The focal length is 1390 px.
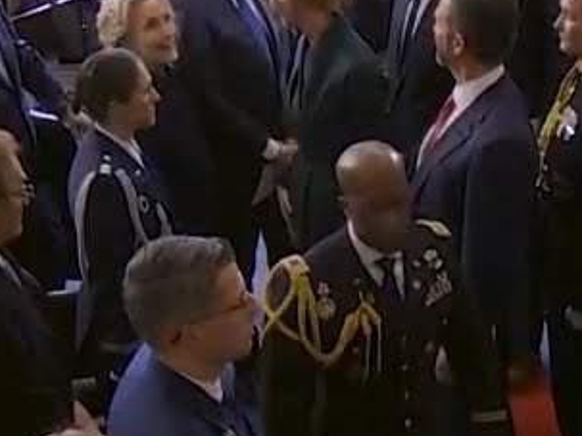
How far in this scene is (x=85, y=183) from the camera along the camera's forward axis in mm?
2141

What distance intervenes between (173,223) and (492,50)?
0.58 meters

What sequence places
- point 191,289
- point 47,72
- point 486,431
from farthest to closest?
1. point 47,72
2. point 486,431
3. point 191,289

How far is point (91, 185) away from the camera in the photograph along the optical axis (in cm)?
214

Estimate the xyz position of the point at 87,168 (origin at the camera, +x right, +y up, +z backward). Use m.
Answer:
(-0.32, 0.08, -2.15)

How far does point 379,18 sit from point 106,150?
69 centimetres

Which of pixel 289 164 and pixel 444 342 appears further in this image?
pixel 289 164

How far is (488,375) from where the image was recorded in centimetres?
211

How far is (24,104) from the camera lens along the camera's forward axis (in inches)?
100.0

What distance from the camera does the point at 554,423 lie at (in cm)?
237

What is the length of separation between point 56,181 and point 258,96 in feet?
1.28

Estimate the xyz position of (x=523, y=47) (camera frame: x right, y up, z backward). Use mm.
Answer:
(396, 292, -2378)

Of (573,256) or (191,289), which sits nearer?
(191,289)

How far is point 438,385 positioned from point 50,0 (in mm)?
1243

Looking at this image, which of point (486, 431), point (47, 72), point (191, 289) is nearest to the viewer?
point (191, 289)

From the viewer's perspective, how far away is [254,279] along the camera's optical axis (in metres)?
2.20

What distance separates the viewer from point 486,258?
7.15ft

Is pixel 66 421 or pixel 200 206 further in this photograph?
pixel 200 206

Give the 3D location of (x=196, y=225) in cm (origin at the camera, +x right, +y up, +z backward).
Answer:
(-16, -1, -237)

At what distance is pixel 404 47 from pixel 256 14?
0.28 m

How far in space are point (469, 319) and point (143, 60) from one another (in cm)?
72

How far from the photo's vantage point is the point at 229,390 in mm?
1927

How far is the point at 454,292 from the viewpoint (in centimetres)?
201
